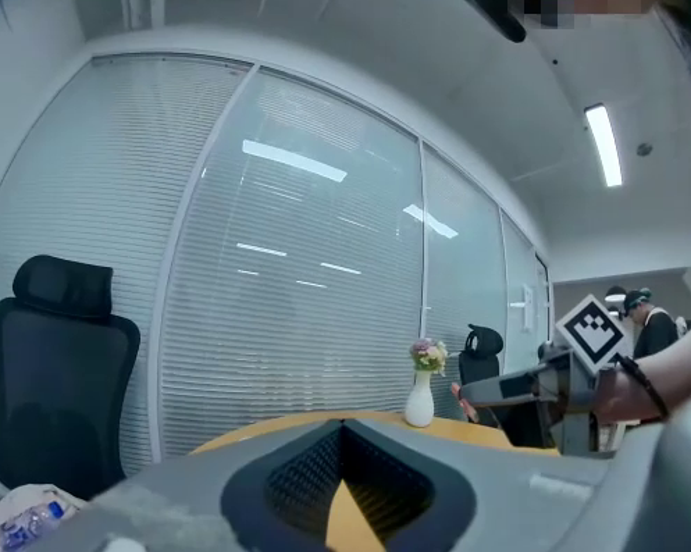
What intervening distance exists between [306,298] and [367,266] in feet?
1.002

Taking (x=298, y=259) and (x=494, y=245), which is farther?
(x=494, y=245)

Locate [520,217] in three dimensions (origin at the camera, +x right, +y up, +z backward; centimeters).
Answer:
(209.0, 76.5, -214.1)

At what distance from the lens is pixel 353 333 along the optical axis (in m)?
0.811

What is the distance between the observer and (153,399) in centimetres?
42.0

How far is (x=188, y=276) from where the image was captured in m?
0.585

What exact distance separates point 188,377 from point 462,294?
4.617ft

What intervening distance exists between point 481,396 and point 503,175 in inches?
113.81

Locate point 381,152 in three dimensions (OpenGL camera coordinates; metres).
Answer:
(0.201, 0.684, -1.098)

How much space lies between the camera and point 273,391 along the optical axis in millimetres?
627

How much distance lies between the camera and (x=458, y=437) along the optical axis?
1.597ft

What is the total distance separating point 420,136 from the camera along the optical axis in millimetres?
1304

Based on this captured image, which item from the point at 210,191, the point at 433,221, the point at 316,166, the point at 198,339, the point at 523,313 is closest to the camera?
the point at 198,339

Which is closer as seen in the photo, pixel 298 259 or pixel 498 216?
pixel 298 259

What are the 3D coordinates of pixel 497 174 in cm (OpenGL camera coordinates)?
(164.6, 115.6, -198.4)

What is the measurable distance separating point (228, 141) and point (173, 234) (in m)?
0.451

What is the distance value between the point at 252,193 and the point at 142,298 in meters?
0.527

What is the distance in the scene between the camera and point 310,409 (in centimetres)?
66.8

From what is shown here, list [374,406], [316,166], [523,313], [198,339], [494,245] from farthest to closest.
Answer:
[523,313], [494,245], [316,166], [374,406], [198,339]

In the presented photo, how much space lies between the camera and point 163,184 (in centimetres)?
58.3

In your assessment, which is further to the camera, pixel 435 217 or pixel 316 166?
pixel 435 217

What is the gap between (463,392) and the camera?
0.200 m

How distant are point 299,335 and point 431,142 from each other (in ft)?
5.079
